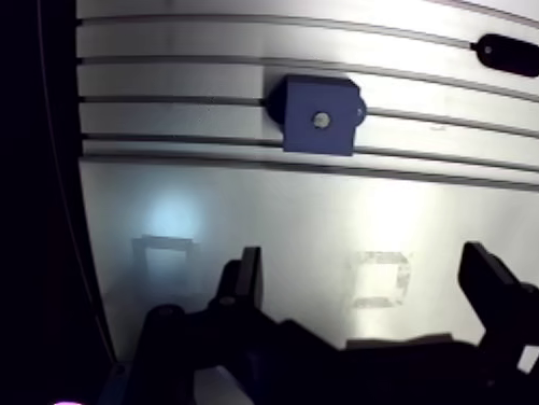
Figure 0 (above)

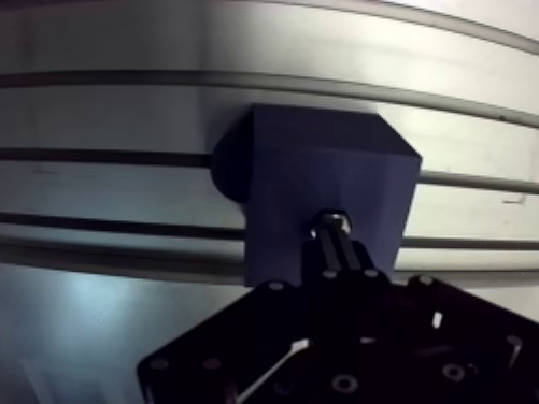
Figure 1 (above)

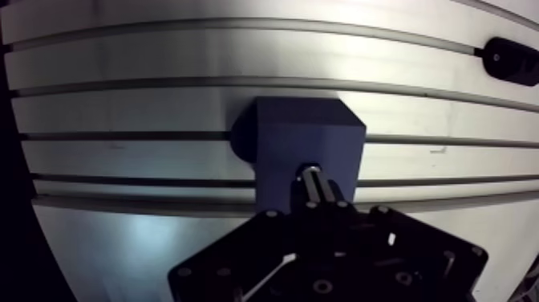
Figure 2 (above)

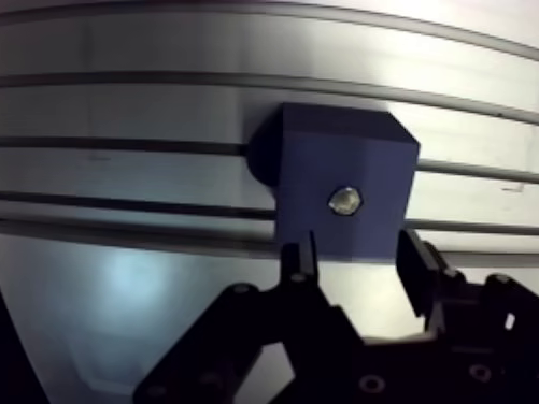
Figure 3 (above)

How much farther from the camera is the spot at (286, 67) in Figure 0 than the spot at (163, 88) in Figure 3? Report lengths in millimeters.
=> 191
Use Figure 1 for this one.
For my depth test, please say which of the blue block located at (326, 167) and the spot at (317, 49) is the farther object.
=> spot at (317, 49)
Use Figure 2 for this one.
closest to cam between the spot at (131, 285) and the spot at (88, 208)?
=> spot at (88, 208)
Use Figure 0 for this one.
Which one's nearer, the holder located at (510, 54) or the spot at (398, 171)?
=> holder located at (510, 54)
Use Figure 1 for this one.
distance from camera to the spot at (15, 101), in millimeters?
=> 217
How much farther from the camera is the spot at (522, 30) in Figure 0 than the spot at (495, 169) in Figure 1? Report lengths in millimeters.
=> 166
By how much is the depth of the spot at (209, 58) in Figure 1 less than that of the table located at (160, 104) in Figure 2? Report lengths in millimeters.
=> 46
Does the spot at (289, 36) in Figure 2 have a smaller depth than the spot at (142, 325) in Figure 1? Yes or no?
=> Yes.
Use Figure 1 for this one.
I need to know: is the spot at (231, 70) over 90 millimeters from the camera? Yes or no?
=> Yes.
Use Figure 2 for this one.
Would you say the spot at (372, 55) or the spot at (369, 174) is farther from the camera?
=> spot at (369, 174)
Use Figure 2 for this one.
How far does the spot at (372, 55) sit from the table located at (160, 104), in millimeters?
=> 191
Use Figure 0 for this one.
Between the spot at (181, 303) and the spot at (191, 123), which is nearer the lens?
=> spot at (191, 123)
